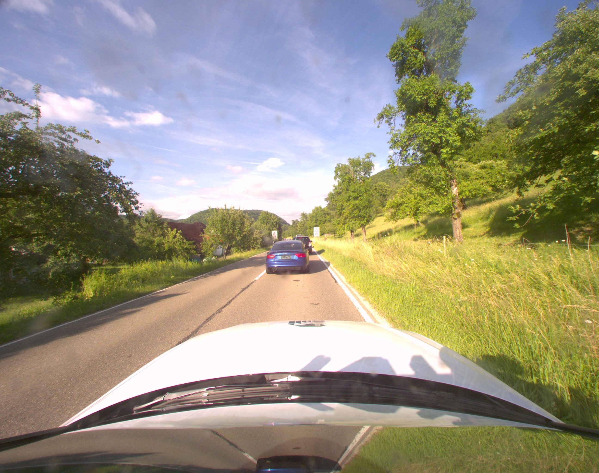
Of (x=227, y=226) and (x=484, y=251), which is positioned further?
(x=227, y=226)

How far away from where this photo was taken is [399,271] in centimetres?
668

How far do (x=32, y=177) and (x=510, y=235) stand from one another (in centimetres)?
1668

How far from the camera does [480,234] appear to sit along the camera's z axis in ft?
34.8

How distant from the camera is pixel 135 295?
6668 millimetres

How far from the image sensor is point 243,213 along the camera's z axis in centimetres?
2687

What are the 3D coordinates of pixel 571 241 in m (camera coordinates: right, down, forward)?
(7.53, 0.18, 6.30)

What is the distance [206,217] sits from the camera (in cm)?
2755

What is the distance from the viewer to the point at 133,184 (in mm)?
8358

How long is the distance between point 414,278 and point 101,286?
12.9 meters

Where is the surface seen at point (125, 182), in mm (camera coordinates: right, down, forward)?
(-6508, -1892, 8199)

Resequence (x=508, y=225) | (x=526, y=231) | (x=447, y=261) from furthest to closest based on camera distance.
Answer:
1. (x=508, y=225)
2. (x=526, y=231)
3. (x=447, y=261)

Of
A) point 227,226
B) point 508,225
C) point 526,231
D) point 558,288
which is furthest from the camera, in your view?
point 227,226

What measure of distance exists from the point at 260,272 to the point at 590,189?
1023 cm

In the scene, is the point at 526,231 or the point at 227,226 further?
the point at 227,226

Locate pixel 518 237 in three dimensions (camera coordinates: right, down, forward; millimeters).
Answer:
(7963, 94, 8330)

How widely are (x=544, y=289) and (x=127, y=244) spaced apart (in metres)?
23.1

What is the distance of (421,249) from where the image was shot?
8.66 meters

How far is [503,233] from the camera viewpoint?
9.70m

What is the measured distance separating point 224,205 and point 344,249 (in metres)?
17.2

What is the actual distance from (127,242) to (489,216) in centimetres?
2528

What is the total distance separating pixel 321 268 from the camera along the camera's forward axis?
10375mm

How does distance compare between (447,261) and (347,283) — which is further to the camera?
(347,283)
